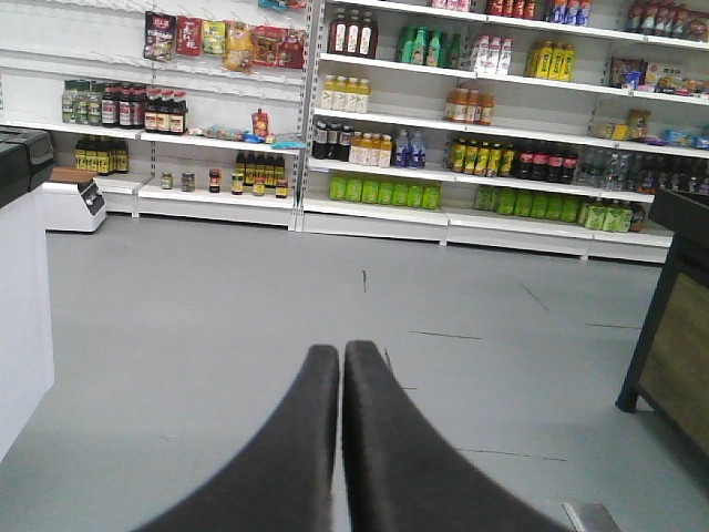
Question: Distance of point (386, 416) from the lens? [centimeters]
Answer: 8.7cm, roughly.

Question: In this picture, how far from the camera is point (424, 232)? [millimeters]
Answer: Its depth is about 3307mm.

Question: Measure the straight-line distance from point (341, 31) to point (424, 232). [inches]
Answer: It's about 48.7in.

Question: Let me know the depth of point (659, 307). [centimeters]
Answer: Close to 175.0cm.

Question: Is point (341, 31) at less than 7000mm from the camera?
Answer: yes

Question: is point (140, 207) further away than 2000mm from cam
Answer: yes

